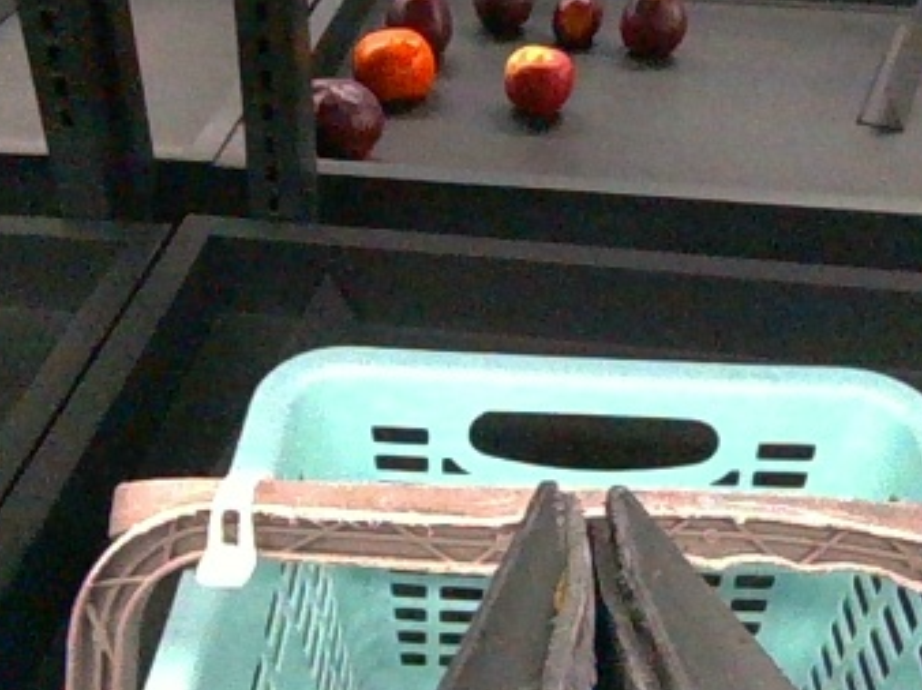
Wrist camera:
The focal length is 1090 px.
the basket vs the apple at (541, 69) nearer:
basket
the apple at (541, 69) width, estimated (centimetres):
7
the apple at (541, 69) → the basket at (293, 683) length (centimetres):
83
